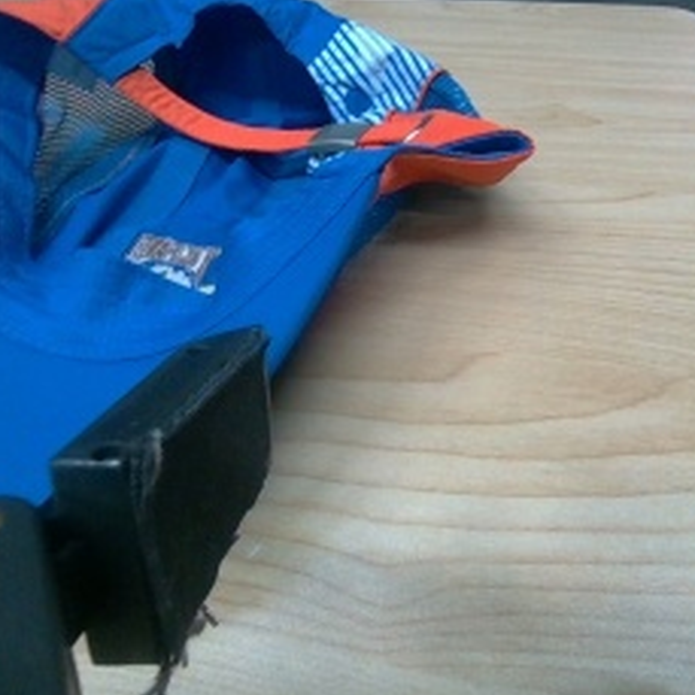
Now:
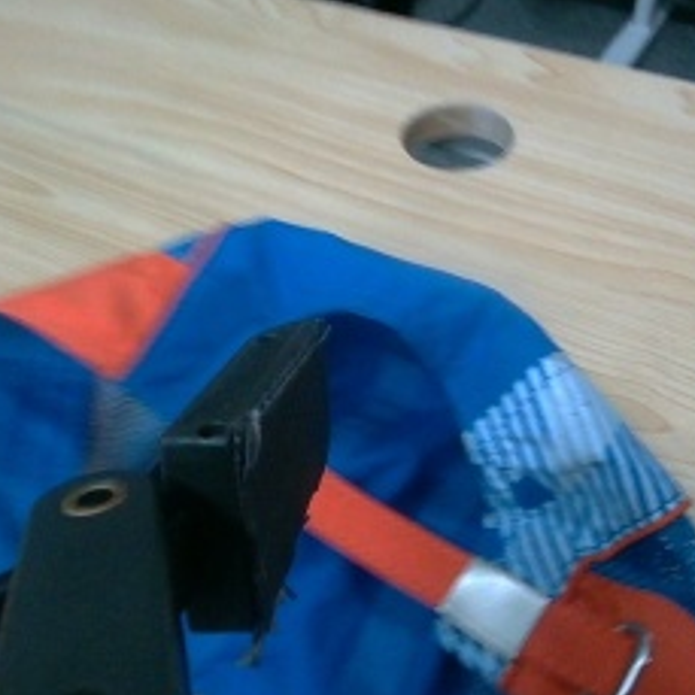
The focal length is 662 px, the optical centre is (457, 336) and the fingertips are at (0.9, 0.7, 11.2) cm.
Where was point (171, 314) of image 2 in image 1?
[95, 11]
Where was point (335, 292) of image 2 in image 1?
out of view
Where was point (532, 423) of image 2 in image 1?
[348, 50]
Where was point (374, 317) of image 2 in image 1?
[237, 5]
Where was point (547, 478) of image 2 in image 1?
[362, 78]
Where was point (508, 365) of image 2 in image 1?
[329, 28]
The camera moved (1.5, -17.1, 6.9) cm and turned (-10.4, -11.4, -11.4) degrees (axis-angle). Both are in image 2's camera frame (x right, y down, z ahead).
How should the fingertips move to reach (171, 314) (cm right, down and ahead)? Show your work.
Same point in image 1: (95, 11)
Lens distortion: small
Without the rotation = (95, 11) rotated by (10.4, 11.4, 11.4) degrees = (302, -178)
Parallax in y = -178 − 314 = -492 px
Pixels from centre = -178 − 336 = -514 px
Depth = (focal length × move down − pixels from centre × move ahead) ÷ parallax = (662 × (-17.1) − (-514) × 6.9) ÷ (-492) = (-11320.2 − (-3546.6)) ÷ (-492) = -7773.6 ÷ (-492) = 15.8 cm
Right of the camera = (x − centre x) × depth ÷ focal length = (171 − 457) × 15.8 ÷ 662 = -6.8 cm
Down from the camera = (y − centre y) × depth ÷ focal length = (314 − 336) × 15.8 ÷ 662 = -0.5 cm
From the fingertips = (right, down, depth) − fingertips = (-6.8, -0.5, 15.8) − (0.9, 0.7, 11.2) = (-7.7, -1.2, 4.6) cm
Between the fingers? no
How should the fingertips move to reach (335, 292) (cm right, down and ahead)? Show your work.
Same point in image 1: out of view, so can't triangulate
Depth by eye ≈ 16.3 cm
Right of the camera = (x − centre x) × depth ÷ focal length = (335 − 457) × 16.3 ÷ 662 = -3.0 cm
Down from the camera = (y − centre y) × depth ÷ focal length = (292 − 336) × 16.3 ÷ 662 = -1.1 cm
From the fingertips = (right, down, depth) − fingertips = (-3.0, -1.1, 16.3) − (0.9, 0.7, 11.2) = (-3.9, -1.8, 5.1) cm
Between the fingers? no
